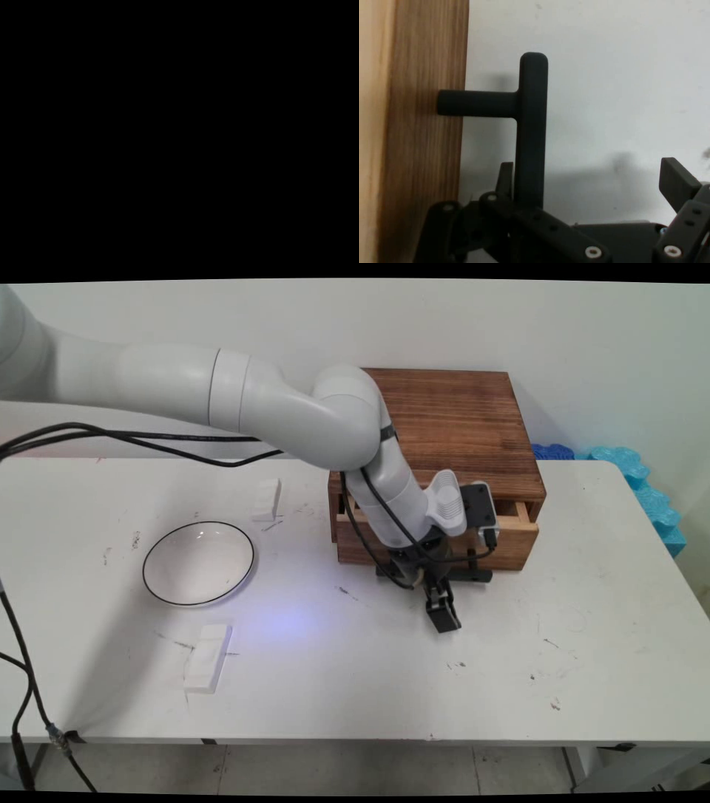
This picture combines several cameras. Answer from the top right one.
Input: What distance separates the surface at (689, 109) from the surface at (613, 97)? Tell me briefly.
Output: Around 0.051m.
Input: How far off is the surface at (674, 89) from whoever took this picture? Tell me briefly.
Output: Close to 0.230m.
Input: Looking at this photo, what's the depth of the black handle @ (532, 131)? Tell me briefly.
Output: 0.159m, roughly.
Input: What depth does the camera see the surface at (621, 67) at? Answer in a sentence.
Output: It's roughly 0.233m from the lens.
Input: Of the surface at (587, 74) and the surface at (509, 104), which has the smaller depth? Answer in a sentence.
Output: The surface at (509, 104) is nearer the lens.
Input: How far does the camera sit from the surface at (689, 109)? Tell me briefly.
Output: 0.229m from the camera.
Input: What's the spatial distance between the black handle @ (532, 131) and the surface at (587, 74)? Tell me briefly.
Output: Approximately 0.092m.
Input: Can you tell how far the surface at (613, 97) is from the camera? Tell me briefly.
Output: Roughly 0.232m.
